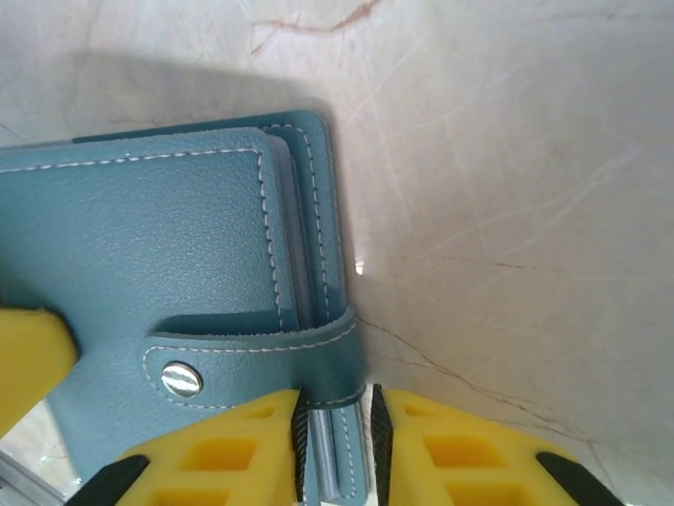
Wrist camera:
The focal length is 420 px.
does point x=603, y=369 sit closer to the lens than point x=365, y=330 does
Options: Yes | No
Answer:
Yes
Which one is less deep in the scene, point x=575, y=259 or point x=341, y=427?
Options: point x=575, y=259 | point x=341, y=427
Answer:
point x=575, y=259
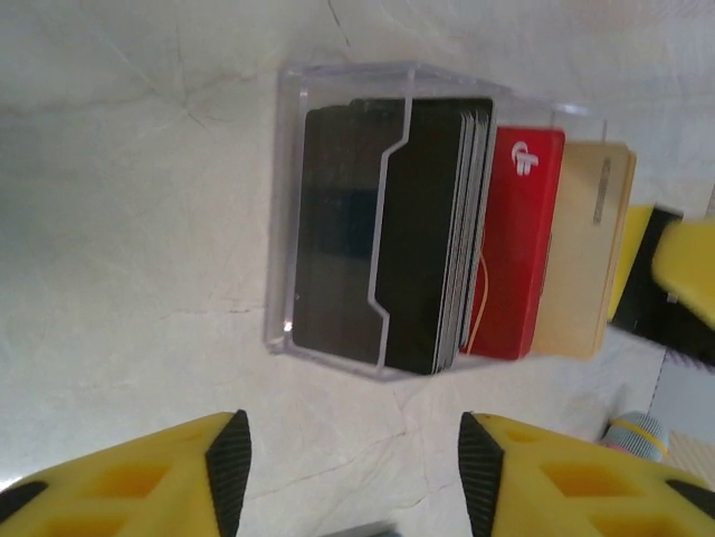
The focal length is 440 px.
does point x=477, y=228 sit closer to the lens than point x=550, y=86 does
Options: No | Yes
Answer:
Yes
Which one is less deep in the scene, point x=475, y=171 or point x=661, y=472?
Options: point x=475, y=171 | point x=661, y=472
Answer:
point x=661, y=472
